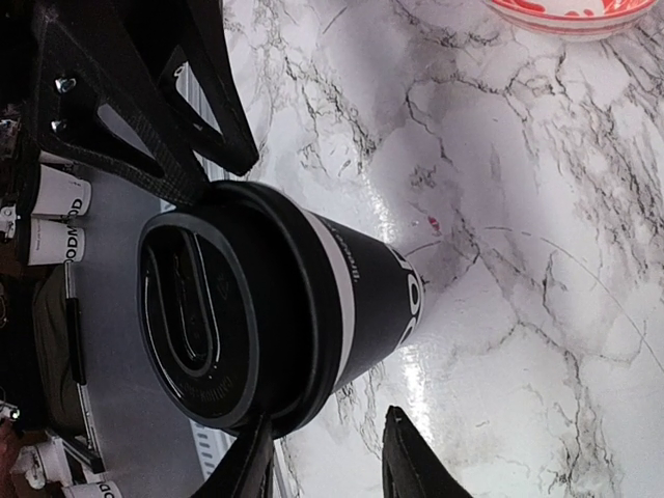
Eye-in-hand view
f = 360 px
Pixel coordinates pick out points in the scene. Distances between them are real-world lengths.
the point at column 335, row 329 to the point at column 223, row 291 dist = 35 mm.
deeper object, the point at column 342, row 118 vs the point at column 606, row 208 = The point at column 342, row 118.
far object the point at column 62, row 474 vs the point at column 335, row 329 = The point at column 62, row 474.
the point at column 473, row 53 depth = 176 mm.
